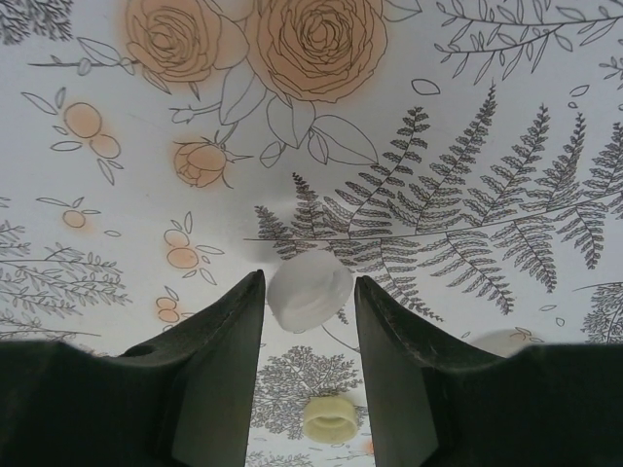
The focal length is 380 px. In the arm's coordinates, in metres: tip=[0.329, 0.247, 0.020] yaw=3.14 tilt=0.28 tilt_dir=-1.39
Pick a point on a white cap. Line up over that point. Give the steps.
White cap: at (310, 288)
Going straight down, the gripper lands at: (309, 276)
Offset right in the picture: about 0.000 m
Offset up in the picture: about -0.004 m
Picture right, in the arm's axes = (cos(yaw), sin(yaw)) = (cos(3.14), sin(3.14)) = (-1.000, 0.002)
Picture up, in the arm's axes = (-sin(yaw), cos(yaw)) = (-0.002, -1.000)
Move = offset right * picture right + offset up * picture up = 0.000 * (-1.000, 0.002) + (-0.004) * (-0.002, -1.000) = (0.000, 0.004) m
New position = tip + move = (0.329, 0.247) + (0.000, 0.004) = (0.329, 0.251) m
Distance to move = sqrt(0.000^2 + 0.004^2) = 0.004 m
Already lined up (within 0.02 m)? 0.004 < 0.02, so yes
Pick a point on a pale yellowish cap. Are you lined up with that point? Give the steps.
Pale yellowish cap: at (329, 417)
Going straight down, the gripper lands at: (309, 276)
Offset right in the picture: about 0.010 m
Offset up in the picture: about -0.108 m
Picture right, in the arm's axes = (cos(yaw), sin(yaw)) = (cos(3.14), sin(3.14)) = (-1.000, 0.002)
Picture up, in the arm's axes = (-sin(yaw), cos(yaw)) = (-0.002, -1.000)
Move = offset right * picture right + offset up * picture up = 0.010 * (-1.000, 0.002) + (-0.108) * (-0.002, -1.000) = (-0.010, 0.108) m
New position = tip + move = (0.329, 0.247) + (-0.010, 0.108) = (0.319, 0.355) m
Distance to move = sqrt((-0.010)^2 + 0.108^2) = 0.108 m
Lined up (within 0.02 m)? 0.108 >= 0.02, so no
